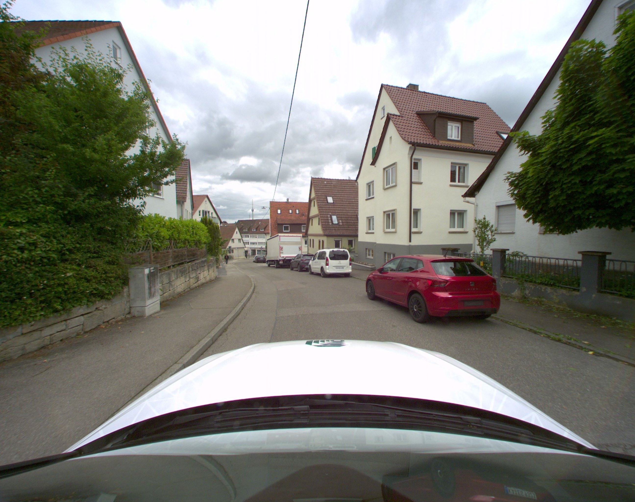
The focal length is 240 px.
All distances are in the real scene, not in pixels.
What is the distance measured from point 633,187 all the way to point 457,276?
9.41 ft

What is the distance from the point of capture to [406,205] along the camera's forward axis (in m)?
13.8

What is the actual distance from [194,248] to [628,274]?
1418 centimetres

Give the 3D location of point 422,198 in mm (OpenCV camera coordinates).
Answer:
(5915, -2978, 13973)

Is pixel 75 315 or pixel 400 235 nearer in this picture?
pixel 75 315

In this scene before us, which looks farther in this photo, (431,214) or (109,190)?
(431,214)

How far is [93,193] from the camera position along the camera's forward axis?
4.53 m

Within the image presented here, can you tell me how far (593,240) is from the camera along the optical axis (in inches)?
256

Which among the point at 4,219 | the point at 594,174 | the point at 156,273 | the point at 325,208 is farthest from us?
the point at 325,208

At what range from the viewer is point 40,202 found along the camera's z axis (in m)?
3.59

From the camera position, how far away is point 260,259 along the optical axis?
4334cm

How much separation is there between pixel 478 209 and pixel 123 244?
1194cm

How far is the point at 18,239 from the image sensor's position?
309 cm

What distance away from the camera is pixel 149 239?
21.3 ft

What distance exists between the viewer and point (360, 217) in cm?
2187

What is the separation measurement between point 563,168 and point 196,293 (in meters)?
10.7

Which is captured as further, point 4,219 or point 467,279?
point 467,279

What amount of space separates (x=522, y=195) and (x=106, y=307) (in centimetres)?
920

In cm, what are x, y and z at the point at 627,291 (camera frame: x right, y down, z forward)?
(605, 83, 472)

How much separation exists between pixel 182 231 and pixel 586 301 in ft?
39.3

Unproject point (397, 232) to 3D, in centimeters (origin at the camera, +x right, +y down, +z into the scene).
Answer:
(469, -103, 1472)

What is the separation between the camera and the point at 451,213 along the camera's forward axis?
15.0 m

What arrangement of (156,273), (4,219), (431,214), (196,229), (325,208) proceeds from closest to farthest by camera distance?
1. (4,219)
2. (156,273)
3. (196,229)
4. (431,214)
5. (325,208)
